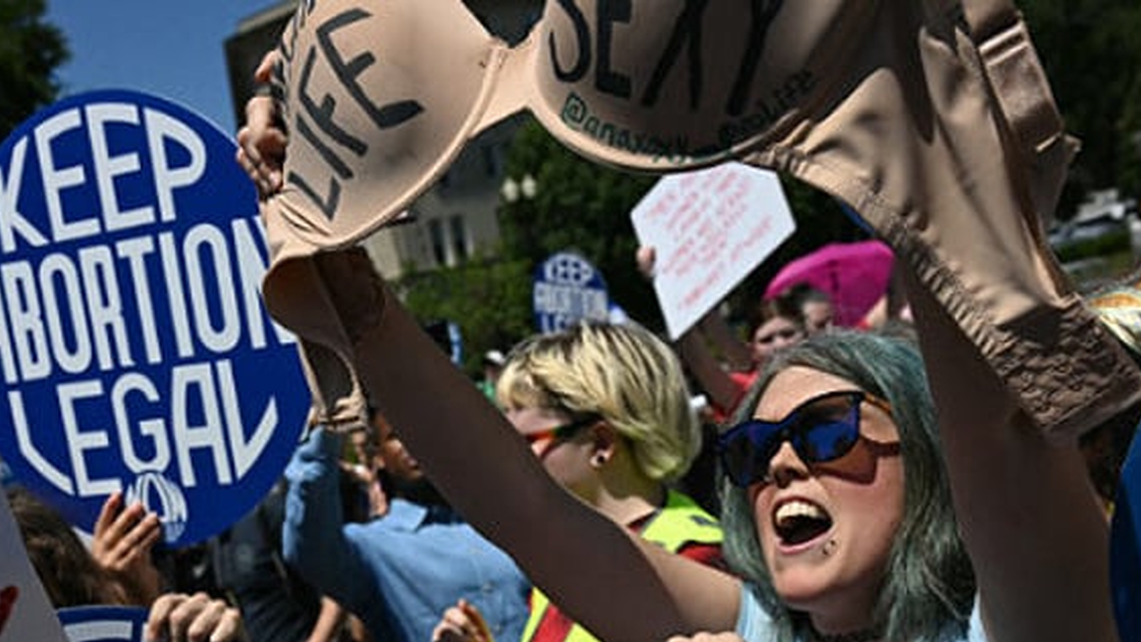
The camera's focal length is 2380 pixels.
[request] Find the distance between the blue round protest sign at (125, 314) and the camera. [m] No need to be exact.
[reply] 2.4 meters
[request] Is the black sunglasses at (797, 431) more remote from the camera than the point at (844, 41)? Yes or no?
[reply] yes
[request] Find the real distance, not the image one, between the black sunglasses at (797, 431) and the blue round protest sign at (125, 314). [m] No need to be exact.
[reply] 0.9 meters
